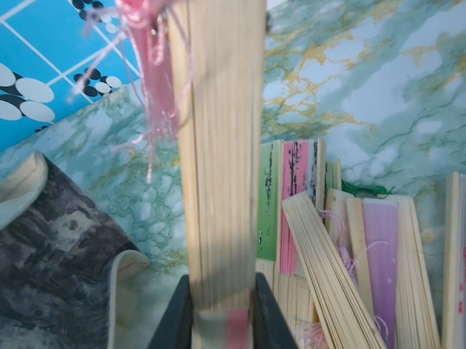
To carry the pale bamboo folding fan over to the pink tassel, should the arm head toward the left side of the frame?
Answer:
yes
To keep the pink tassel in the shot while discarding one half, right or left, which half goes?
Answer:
right
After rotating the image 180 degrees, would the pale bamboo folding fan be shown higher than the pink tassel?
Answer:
yes
